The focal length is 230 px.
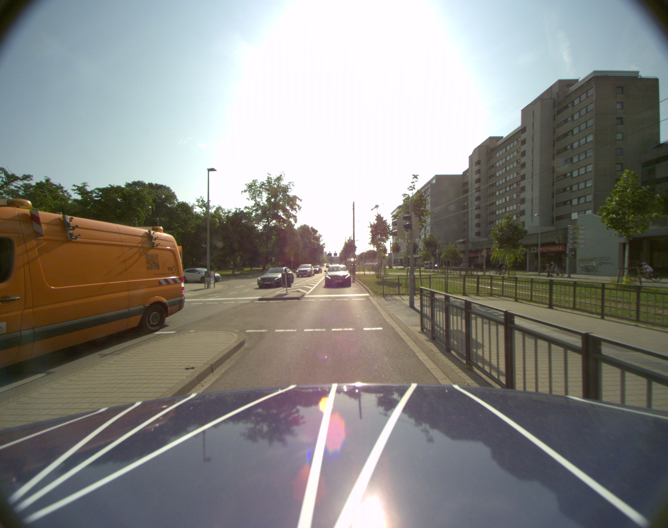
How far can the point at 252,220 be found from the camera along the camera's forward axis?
4751cm

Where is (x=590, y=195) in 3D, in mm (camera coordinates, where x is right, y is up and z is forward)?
(48748, 13589, 44823)

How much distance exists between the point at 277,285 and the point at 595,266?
134 feet

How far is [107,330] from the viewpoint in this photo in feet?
14.9

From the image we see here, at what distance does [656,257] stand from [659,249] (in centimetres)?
123

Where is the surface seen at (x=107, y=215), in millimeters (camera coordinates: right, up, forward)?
(-17010, 3817, 17528)

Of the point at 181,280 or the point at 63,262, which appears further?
the point at 181,280

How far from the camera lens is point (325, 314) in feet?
25.3

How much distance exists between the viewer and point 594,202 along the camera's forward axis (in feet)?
140

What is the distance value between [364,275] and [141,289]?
78.6ft

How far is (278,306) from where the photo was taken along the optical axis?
9.41 meters

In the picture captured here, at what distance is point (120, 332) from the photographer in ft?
15.9

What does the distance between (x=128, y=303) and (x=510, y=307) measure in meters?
11.3

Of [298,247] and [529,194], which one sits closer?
[298,247]

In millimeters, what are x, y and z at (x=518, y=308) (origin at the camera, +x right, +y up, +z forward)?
(6355, -1459, 8155)

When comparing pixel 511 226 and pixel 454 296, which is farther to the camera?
pixel 511 226

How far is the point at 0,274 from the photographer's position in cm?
335

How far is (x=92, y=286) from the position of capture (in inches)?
172

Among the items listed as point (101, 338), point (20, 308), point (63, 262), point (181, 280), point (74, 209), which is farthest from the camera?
point (74, 209)

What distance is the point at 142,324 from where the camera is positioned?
5389 mm

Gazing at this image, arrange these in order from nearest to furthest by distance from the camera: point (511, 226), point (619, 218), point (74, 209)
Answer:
point (619, 218) → point (74, 209) → point (511, 226)

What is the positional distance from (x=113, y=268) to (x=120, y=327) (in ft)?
4.03

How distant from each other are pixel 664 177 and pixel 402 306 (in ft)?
204
